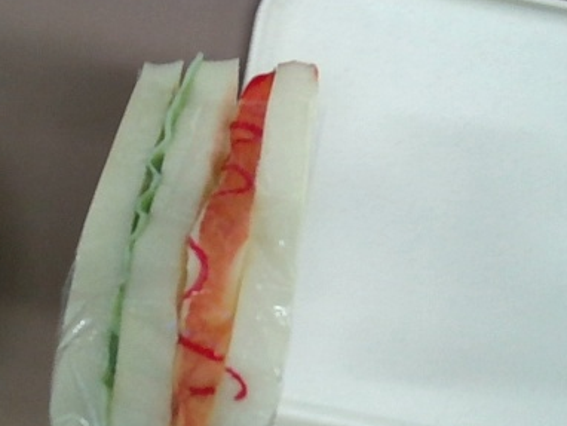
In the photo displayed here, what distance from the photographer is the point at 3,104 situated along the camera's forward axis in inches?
11.72

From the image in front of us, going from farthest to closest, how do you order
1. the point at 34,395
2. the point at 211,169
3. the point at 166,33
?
the point at 34,395 > the point at 166,33 > the point at 211,169

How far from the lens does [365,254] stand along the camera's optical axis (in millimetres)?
320

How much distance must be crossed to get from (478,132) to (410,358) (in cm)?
13.5

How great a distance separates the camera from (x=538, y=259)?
31.9 centimetres

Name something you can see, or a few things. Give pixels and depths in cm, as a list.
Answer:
- sandwich [187,299]: 12.2 cm
- tray [503,224]: 31.3 cm

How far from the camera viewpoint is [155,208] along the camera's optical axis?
135 mm

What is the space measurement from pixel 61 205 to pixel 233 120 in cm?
20.1

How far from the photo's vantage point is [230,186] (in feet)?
0.450

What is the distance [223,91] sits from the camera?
0.514 ft

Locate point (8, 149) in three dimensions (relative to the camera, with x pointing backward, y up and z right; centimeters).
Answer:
(-30.6, 3.5, -15.1)

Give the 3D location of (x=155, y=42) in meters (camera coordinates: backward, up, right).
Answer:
(-0.287, 0.085, -0.065)

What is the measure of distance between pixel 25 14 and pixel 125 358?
23.3 centimetres

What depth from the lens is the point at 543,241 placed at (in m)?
0.316

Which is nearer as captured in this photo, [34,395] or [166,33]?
[166,33]

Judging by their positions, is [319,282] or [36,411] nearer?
[319,282]

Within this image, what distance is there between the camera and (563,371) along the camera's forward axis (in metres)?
0.344

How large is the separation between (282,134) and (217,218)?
0.030 metres
